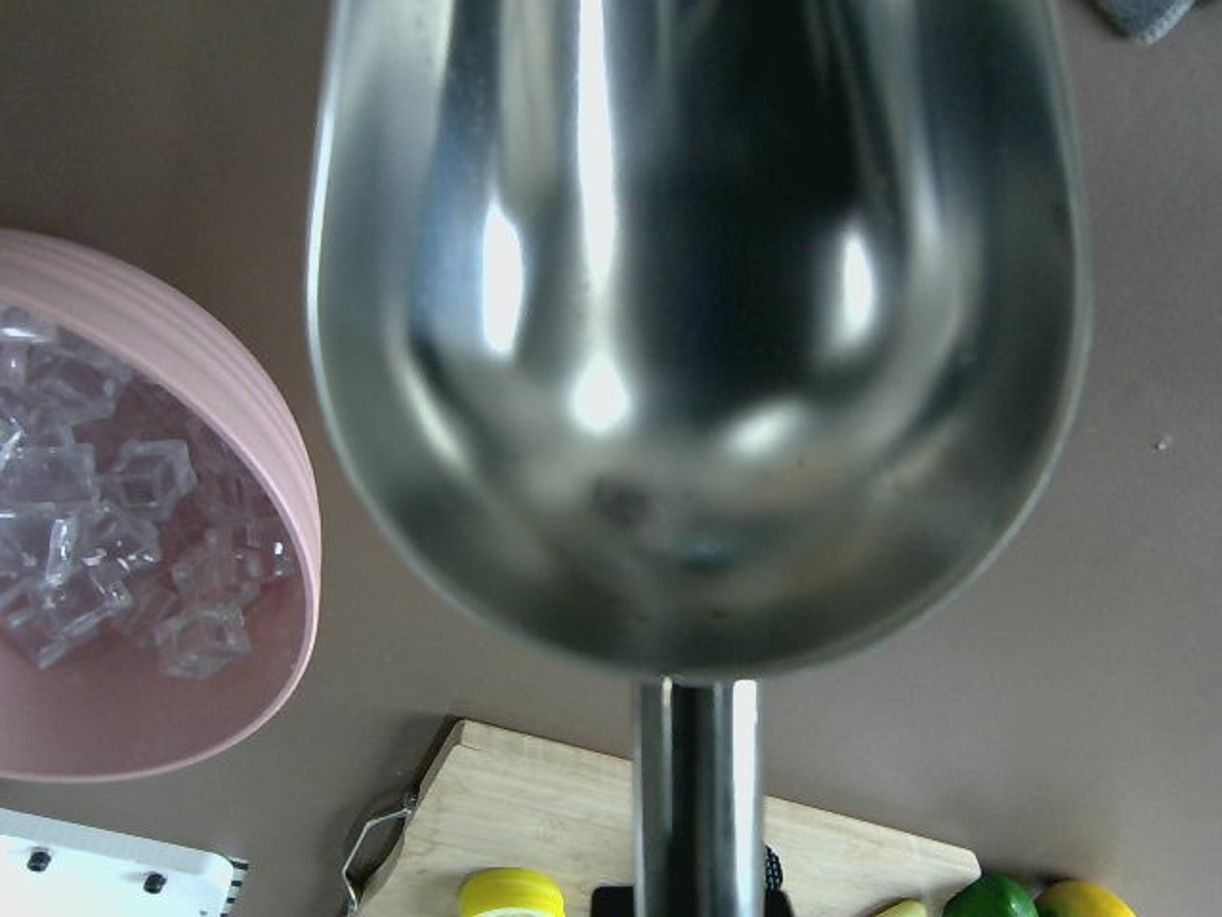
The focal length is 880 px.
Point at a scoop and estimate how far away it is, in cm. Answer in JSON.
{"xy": [697, 295], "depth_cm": 13.7}
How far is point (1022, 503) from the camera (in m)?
0.142
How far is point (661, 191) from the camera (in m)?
0.139
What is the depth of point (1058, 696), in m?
0.456
